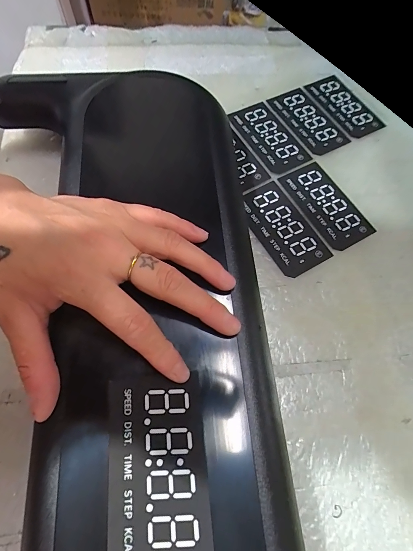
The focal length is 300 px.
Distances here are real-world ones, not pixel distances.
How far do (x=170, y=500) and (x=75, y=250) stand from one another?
0.437 feet

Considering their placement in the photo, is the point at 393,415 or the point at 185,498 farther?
the point at 393,415

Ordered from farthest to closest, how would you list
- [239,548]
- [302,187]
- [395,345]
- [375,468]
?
[302,187]
[395,345]
[375,468]
[239,548]

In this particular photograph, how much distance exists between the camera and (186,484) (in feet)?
0.494

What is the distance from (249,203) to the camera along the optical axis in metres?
0.281

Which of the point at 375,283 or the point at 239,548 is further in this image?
the point at 375,283

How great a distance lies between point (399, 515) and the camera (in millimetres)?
193

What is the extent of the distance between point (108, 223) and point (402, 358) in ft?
0.781

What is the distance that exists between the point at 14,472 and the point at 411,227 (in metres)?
0.369

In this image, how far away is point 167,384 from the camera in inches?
6.58

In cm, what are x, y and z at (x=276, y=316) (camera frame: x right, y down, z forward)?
(5.6, 3.2, 24.0)

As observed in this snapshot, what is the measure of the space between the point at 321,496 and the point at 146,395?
136 mm

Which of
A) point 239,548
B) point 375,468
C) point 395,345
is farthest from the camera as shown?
point 395,345

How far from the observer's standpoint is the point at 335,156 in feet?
1.026

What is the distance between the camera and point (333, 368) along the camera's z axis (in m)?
0.227

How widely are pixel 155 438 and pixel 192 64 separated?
1.280 feet

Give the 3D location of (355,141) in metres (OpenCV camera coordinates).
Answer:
(0.161, -0.144, 0.323)

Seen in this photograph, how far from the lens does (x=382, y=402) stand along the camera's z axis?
8.62 inches

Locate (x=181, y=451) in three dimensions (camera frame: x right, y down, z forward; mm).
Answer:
(-13, 92, 156)

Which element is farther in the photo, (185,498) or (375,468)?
(375,468)

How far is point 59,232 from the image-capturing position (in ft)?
0.515

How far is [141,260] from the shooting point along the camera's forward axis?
0.163 metres

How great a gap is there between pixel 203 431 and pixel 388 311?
18.5 cm
